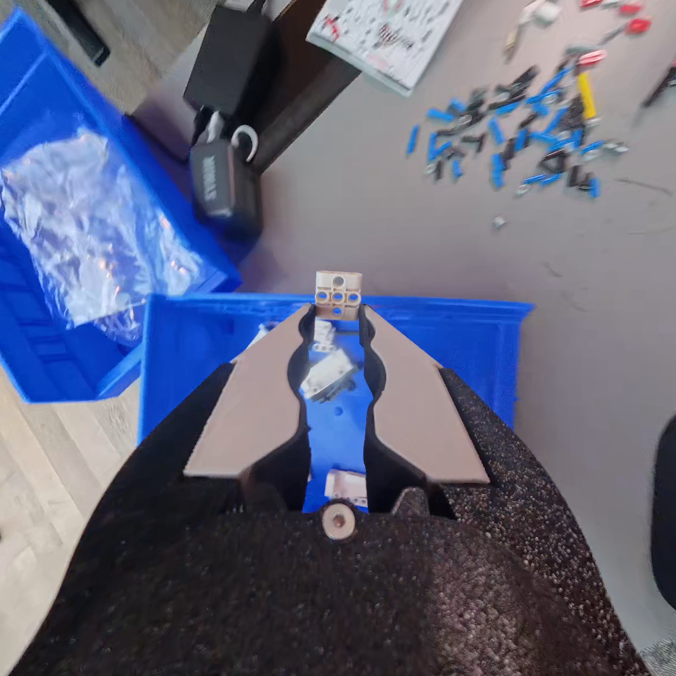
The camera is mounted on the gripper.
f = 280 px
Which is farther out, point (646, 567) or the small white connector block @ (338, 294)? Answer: Point (646, 567).
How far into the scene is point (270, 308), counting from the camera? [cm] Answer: 24.0 centimetres.
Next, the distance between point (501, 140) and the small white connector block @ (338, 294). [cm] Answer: 25.3 centimetres.
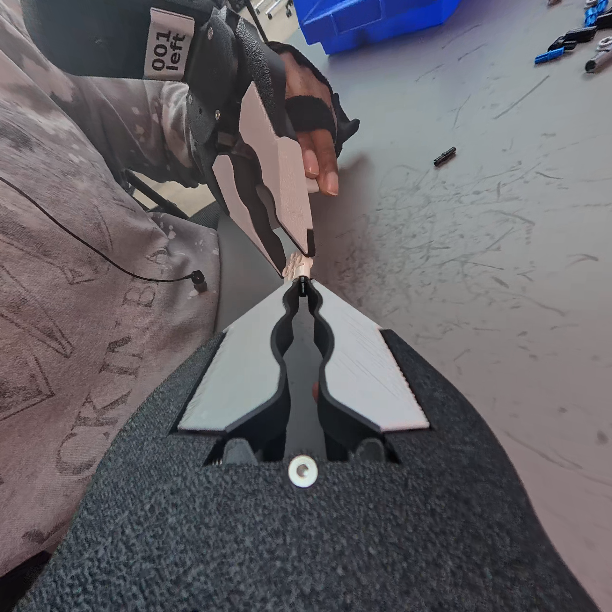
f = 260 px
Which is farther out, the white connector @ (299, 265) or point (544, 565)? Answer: The white connector @ (299, 265).
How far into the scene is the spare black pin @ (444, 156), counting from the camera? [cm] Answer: 19.7 centimetres.
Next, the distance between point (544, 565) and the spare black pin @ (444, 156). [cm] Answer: 23.0 centimetres.
